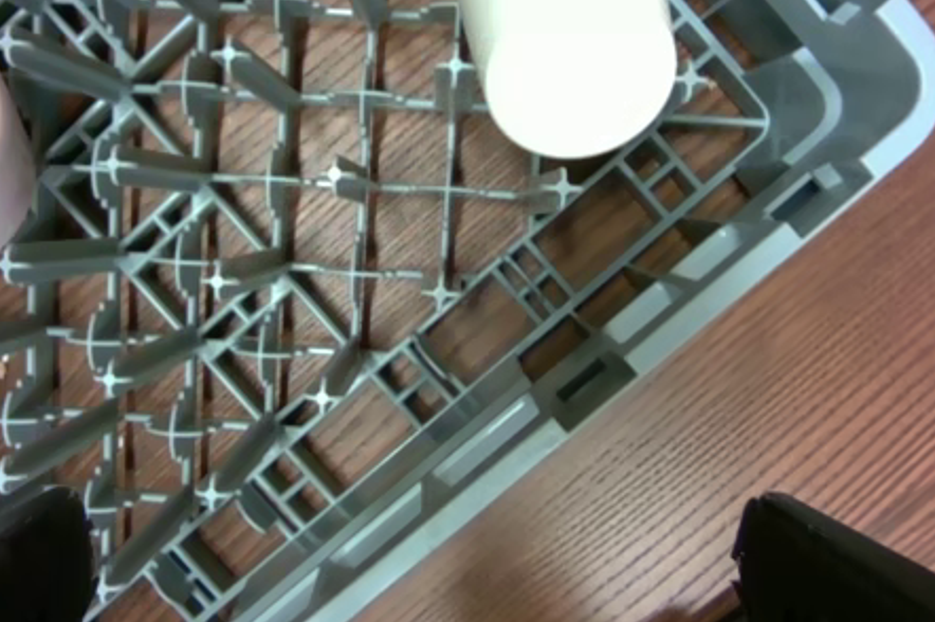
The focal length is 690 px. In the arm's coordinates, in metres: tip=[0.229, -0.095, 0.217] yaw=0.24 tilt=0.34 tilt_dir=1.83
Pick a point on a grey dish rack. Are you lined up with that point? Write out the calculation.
Grey dish rack: at (813, 68)
Spot straight below the gripper: (420, 309)
Offset right in the image ≈ 0.141 m
Offset up in the image ≈ 0.096 m
Image right, in the arm's axes = (cos(yaw), sin(yaw)) = (cos(0.24), sin(0.24)) = (0.971, 0.238)
Image up, in the arm's axes = (-sin(yaw), cos(yaw)) = (-0.238, 0.971)
Move = offset right × image right + offset up × image up = 0.141 × (0.971, 0.238) + 0.096 × (-0.238, 0.971) = (0.114, 0.127) m
Target = tip + move = (0.229, -0.095) + (0.114, 0.127) = (0.343, 0.032) m
Distance to move = √(0.114² + 0.127²) = 0.171 m
Lined up (within 0.02 m)? 0.171 ≥ 0.02, so no
